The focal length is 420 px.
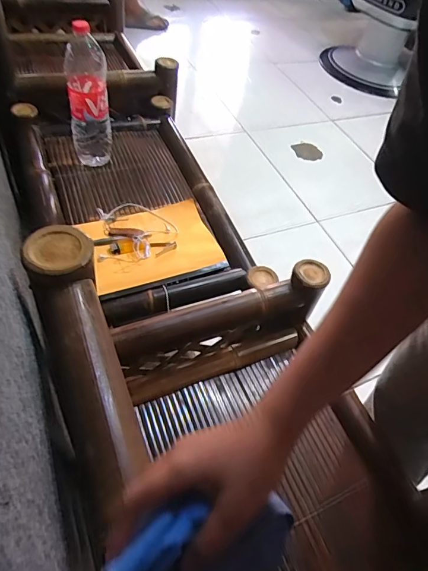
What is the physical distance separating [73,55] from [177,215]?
387mm

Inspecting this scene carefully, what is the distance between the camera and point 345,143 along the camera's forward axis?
1.875 meters

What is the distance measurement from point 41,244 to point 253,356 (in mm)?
478

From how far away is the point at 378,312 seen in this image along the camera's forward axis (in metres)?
0.322

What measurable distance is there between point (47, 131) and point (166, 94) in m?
0.344

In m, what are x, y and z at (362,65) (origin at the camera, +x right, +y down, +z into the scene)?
(0.870, -1.282, 2.335)

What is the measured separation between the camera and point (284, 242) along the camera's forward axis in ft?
4.854

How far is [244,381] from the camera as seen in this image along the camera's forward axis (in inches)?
31.30

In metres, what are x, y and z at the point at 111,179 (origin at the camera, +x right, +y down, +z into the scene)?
(-0.247, -0.255, 0.997)

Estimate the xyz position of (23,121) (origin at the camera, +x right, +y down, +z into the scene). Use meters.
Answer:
(-0.467, -0.402, 1.013)

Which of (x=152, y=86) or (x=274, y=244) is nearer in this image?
(x=152, y=86)

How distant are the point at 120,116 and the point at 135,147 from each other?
0.104m

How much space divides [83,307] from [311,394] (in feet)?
0.849

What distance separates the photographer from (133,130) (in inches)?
45.22

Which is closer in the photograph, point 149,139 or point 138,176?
point 138,176

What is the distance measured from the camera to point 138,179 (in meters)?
1.026

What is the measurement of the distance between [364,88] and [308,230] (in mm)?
1265

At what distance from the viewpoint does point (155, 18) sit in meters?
2.135

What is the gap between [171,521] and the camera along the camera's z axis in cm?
29.5

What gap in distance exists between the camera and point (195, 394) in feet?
2.505

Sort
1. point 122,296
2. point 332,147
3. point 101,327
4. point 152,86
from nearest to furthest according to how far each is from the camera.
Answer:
point 101,327, point 122,296, point 152,86, point 332,147

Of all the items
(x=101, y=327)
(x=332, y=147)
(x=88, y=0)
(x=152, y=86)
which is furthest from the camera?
(x=332, y=147)

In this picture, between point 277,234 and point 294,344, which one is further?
point 277,234
